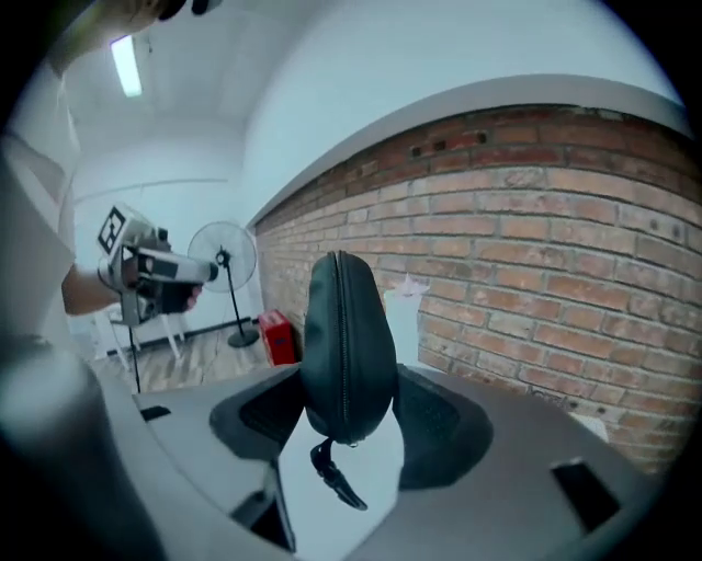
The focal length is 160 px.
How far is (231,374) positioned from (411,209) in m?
1.881

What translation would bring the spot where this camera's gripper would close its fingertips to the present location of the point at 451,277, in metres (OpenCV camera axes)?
(0.288, -0.069, 0.309)

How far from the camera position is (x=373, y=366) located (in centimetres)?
9.3

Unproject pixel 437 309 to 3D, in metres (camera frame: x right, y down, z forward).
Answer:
(0.262, 0.078, 0.460)

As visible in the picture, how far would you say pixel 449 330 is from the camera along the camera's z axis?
436mm

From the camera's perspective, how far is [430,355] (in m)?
0.492

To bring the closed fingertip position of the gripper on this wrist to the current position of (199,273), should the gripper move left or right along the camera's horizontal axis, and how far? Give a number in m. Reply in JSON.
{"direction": "left", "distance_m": 0.171}

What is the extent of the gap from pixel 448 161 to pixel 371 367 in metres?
0.527

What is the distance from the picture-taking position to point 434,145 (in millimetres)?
362

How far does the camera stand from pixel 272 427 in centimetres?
6.9

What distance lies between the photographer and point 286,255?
1.276 m

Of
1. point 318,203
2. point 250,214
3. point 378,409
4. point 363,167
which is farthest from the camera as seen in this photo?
point 250,214

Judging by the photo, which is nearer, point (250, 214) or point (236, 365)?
point (236, 365)

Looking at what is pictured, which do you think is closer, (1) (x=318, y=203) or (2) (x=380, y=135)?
(2) (x=380, y=135)

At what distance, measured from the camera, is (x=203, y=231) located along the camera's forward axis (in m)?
1.423

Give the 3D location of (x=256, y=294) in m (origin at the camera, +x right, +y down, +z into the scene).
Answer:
(-1.400, 0.162, 2.290)

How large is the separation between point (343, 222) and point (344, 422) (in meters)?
0.719

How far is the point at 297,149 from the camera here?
2.119 ft

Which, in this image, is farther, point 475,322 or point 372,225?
point 372,225

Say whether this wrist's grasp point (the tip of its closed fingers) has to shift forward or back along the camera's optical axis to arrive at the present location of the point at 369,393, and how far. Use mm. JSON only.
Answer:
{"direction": "back", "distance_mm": 18}

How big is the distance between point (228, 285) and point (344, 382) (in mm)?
2176

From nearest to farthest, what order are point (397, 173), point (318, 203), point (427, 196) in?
1. point (427, 196)
2. point (397, 173)
3. point (318, 203)

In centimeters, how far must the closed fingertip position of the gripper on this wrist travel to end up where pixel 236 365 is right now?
188.5

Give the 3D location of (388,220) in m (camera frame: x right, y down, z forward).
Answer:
(0.134, -0.215, 0.539)

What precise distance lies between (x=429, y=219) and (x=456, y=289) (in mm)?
213

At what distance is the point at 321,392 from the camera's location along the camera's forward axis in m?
0.086

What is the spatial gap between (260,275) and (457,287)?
2314mm
